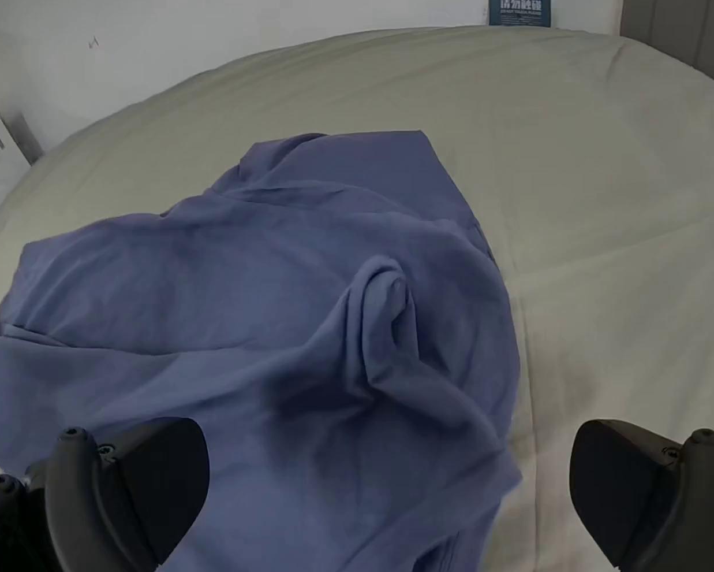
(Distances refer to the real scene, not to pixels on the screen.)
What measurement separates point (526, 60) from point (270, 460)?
563 mm

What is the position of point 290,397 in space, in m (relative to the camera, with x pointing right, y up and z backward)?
(-0.035, -0.057, -0.162)

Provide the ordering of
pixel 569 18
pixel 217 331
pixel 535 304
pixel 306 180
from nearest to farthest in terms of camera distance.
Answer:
1. pixel 535 304
2. pixel 217 331
3. pixel 306 180
4. pixel 569 18

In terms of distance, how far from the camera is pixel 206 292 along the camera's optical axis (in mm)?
231

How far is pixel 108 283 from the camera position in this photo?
0.869 feet

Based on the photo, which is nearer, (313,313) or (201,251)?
(313,313)

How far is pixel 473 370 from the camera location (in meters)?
0.16

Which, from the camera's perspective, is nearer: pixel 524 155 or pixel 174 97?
pixel 524 155

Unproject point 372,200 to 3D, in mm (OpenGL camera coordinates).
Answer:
(10, 57, -214)

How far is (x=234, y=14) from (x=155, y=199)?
714 millimetres

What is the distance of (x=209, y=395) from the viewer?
6.64 inches

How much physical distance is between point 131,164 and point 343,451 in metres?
0.52

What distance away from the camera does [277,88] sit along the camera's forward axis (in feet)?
1.49

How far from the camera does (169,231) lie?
0.26 meters

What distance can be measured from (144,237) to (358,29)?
2.554ft

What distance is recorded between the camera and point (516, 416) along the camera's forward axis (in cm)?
14.4

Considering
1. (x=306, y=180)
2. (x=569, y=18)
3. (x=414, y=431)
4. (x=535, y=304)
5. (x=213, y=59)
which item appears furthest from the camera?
(x=213, y=59)

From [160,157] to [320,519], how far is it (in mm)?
479

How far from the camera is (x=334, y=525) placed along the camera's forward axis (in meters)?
0.13

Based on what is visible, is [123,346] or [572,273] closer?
[572,273]

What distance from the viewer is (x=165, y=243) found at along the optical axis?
266mm

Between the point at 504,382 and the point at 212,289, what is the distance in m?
0.20

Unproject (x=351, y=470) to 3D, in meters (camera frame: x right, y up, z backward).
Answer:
(-0.004, -0.088, -0.142)
